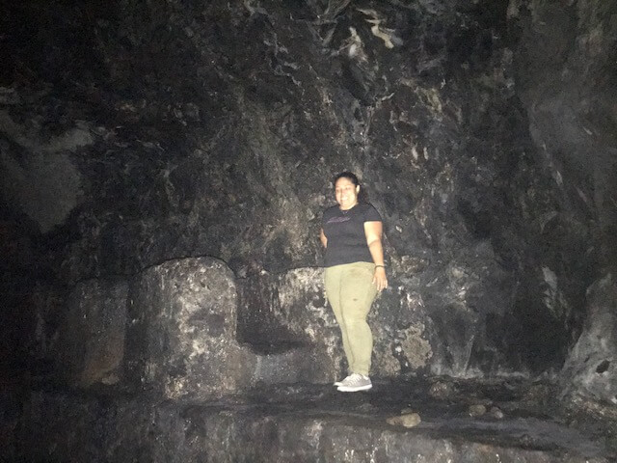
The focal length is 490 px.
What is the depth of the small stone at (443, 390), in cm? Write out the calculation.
Edges: (428, 390), (455, 390)
Actual span ~ 21.4 cm
Span in pixels = 455 - 428 = 27 px
Distance from the camera = focal length * actual span / span in pixels = 490 * 21.4 / 27 = 388.4 cm
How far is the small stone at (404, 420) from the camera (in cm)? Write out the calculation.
Edges: (387, 423), (420, 416)
Actual span ~ 22.0 cm
Span in pixels = sqrt((420 - 387)**2 + (423 - 416)**2) = 34 px
Distance from the camera = focal length * actual span / span in pixels = 490 * 22.0 / 34 = 317.1 cm
